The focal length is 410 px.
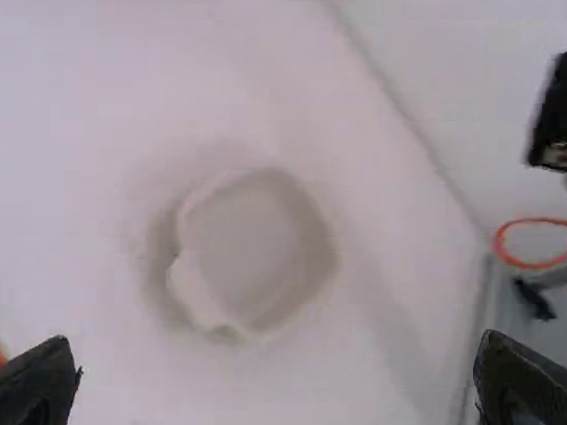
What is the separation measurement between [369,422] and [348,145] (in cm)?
40.5

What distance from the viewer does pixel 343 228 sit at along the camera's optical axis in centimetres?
54.6

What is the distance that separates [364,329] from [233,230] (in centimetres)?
20.5

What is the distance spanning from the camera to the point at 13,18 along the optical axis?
1.112 feet

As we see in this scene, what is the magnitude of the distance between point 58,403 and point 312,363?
1.128ft

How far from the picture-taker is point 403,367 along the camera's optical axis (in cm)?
50.4

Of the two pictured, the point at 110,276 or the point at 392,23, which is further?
the point at 392,23

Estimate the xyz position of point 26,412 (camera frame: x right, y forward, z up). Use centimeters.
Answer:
(-4.9, 7.6, -3.8)

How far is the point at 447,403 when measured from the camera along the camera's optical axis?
1.752 feet

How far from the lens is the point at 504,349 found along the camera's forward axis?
0.277 feet

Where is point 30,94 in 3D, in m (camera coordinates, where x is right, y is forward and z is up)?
(-0.204, 0.320, 0.095)

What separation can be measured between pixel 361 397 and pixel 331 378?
47 mm

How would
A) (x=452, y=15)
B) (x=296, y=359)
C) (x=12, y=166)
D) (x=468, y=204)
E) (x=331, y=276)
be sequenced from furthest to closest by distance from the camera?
(x=468, y=204) > (x=452, y=15) > (x=331, y=276) > (x=296, y=359) > (x=12, y=166)

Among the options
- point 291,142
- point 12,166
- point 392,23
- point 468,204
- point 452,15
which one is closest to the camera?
point 12,166

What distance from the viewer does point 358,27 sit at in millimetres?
893

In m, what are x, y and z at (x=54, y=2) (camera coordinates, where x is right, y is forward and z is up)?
(-0.218, 0.377, 0.200)

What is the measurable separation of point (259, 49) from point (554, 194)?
0.658m

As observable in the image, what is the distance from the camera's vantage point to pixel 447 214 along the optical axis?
0.834 metres

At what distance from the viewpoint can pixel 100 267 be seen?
29.9cm

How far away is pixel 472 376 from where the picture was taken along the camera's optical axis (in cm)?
57.8

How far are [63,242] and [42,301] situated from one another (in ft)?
0.147

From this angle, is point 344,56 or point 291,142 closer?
point 291,142
